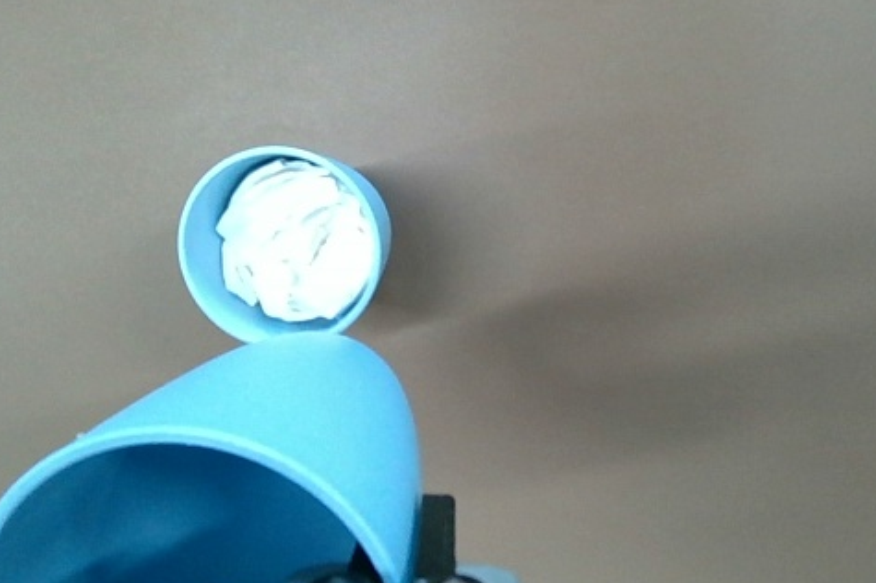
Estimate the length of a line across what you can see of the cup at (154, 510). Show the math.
Actual size ~ 7.3 cm
Opposite edges: (0, 498), (416, 531)
Apparent size = sqrt((416 - 0)**2 + (531 - 498)**2) = 417 px
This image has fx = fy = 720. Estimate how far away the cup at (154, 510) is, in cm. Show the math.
Distance = focal length * actual size / apparent size = 720 * 7.3 / 417 = 12.6 cm
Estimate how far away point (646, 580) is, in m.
0.405
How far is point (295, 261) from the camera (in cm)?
29.6
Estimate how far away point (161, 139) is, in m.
0.371
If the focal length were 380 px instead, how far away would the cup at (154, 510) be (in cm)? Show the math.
Distance = focal length * actual size / apparent size = 380 * 7.3 / 417 = 6.7 cm
